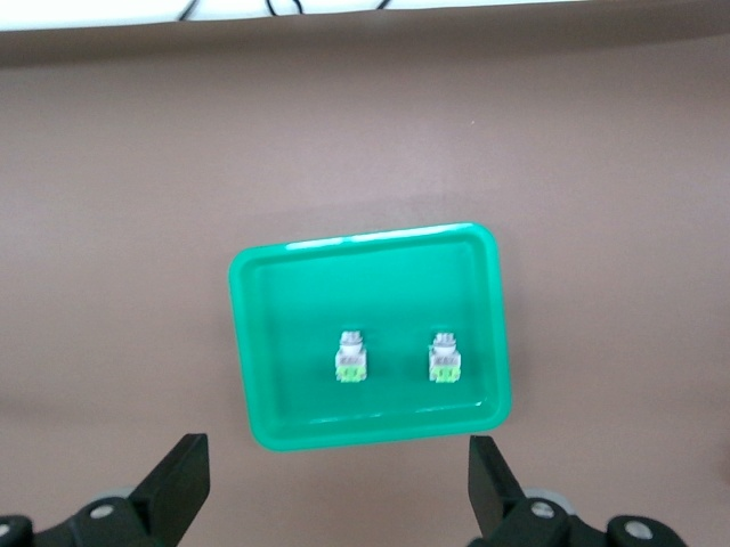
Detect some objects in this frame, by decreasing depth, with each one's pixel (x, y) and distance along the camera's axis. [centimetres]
green plastic tray: [292, 303], 57.9 cm
small white connector: [350, 359], 55.1 cm
small white connector: [444, 357], 55.0 cm

